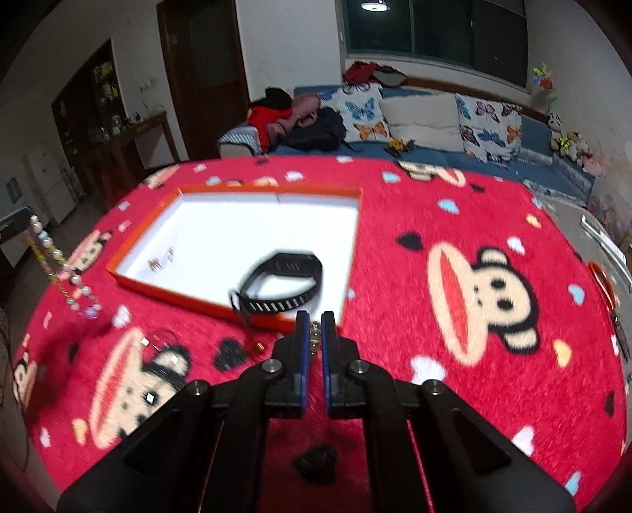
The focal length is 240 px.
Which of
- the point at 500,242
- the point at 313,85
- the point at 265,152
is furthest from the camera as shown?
the point at 313,85

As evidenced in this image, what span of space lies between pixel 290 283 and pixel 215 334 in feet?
0.284

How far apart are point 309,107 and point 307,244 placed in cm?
143.8

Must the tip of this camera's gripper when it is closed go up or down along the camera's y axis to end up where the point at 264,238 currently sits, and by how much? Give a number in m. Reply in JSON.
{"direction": "up", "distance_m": 0.059}

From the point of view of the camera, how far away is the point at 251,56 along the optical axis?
1.431 m

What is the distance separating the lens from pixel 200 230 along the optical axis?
1.010 feet

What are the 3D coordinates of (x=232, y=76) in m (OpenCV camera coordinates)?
(-0.784, -1.687, 1.690)

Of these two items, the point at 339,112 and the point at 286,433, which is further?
the point at 339,112

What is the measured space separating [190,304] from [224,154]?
1267 millimetres

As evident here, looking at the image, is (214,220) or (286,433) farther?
(214,220)

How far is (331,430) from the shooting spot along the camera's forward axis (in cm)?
13.9

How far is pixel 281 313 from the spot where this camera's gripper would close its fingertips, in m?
0.055

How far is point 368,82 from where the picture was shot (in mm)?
1413

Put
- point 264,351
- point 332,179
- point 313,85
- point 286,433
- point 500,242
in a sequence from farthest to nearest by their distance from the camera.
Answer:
point 313,85, point 332,179, point 500,242, point 264,351, point 286,433

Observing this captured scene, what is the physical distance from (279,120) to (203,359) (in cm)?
145.4

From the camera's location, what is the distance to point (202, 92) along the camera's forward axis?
5.976ft

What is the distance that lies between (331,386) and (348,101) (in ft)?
5.720

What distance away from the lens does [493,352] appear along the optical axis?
160mm

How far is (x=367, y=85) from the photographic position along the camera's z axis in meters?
1.357

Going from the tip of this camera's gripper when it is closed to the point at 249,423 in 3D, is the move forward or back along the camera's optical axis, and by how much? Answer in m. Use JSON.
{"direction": "back", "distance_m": 0.077}

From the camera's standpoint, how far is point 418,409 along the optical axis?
0.202 feet

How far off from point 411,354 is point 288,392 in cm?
14.2

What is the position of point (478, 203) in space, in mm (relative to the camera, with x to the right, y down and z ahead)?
(252, -85, 312)

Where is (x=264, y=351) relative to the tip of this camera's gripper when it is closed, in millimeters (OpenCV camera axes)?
(-45, 42, 59)

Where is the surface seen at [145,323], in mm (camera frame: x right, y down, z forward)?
(-186, 72, 206)

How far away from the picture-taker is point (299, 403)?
66mm

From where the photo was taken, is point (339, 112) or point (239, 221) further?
point (339, 112)
